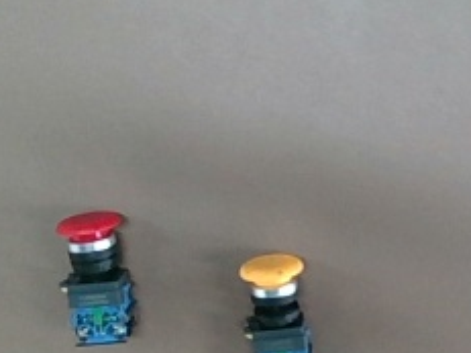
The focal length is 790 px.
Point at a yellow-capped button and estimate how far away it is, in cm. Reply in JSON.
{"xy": [278, 270], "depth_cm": 47.4}
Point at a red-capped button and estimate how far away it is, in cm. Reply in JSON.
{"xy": [82, 229], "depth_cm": 47.0}
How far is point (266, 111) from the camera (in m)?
0.49
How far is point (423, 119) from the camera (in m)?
0.49
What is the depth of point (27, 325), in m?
0.51
